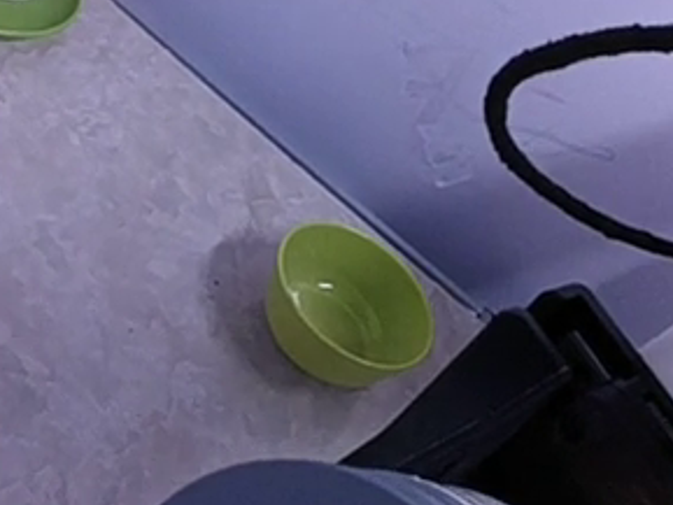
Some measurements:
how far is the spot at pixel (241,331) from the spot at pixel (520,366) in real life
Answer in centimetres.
34.4 cm.
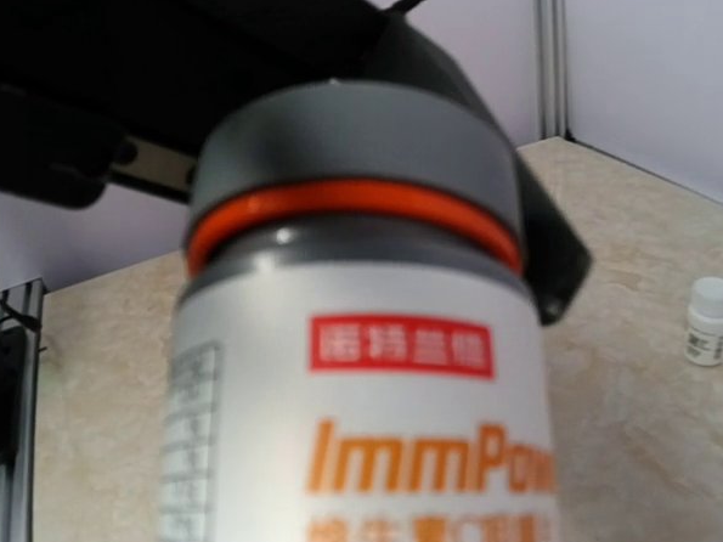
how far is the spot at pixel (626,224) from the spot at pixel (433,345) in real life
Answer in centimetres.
61.1 cm.
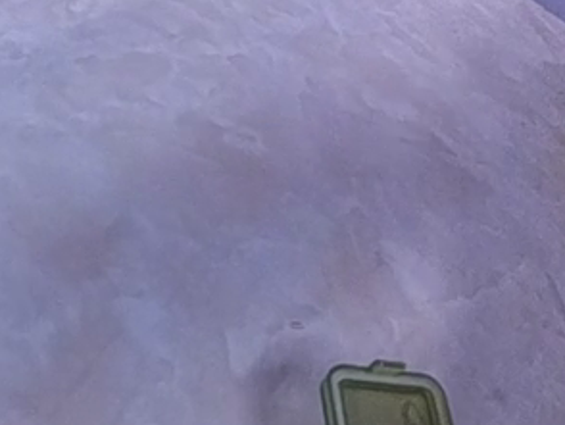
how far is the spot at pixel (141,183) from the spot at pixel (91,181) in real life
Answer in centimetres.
1.4 cm.
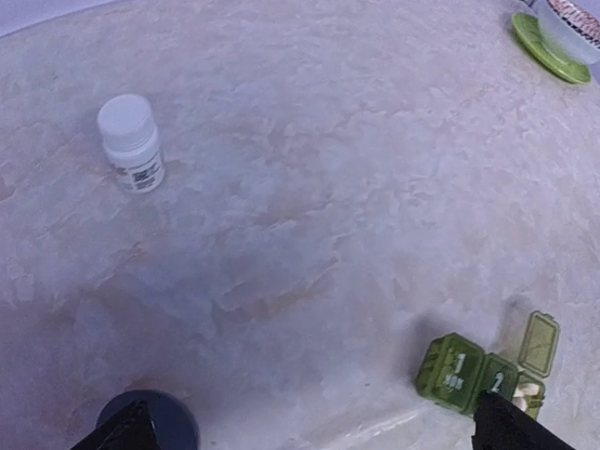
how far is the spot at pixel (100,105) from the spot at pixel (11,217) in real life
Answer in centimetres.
10.5 cm.
